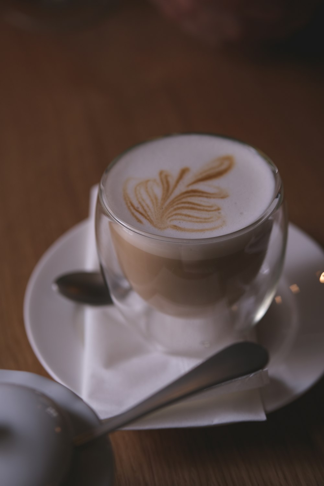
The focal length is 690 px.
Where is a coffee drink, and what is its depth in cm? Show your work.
Position in the image: (186, 221)
Endpoints: (133, 290), (249, 145)
Apparent span = sqrt((249 - 133)**2 + (290 - 145)**2) = 186 px
Physical span ~ 8.3 cm
Depth = focal length * physical span / apparent span = 690 * 8.3 / 186 = 30.8 cm
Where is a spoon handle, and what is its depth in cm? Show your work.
Position in the image: (190, 384)
Endpoints: (73, 442), (264, 349)
Apparent span = sqrt((264 - 73)**2 + (442 - 349)**2) = 212 px
Physical span ~ 8.8 cm
Depth = focal length * physical span / apparent span = 690 * 8.8 / 212 = 28.6 cm
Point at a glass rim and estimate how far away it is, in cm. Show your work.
Position in the image: (192, 241)
Endpoints: (98, 196), (283, 193)
Apparent span = sqrt((283 - 98)**2 + (196 - 193)**2) = 185 px
Physical span ~ 8.0 cm
Depth = focal length * physical span / apparent span = 690 * 8.0 / 185 = 29.8 cm
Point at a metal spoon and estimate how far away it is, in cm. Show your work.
Position in the image: (83, 287)
Endpoints: (54, 281), (110, 296)
Apparent span = sqrt((110 - 54)**2 + (296 - 281)**2) = 58 px
Physical span ~ 3.0 cm
Depth = focal length * physical span / apparent span = 690 * 3.0 / 58 = 35.7 cm
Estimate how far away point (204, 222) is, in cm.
29.4
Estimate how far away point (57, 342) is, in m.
0.323
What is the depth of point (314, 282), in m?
0.344
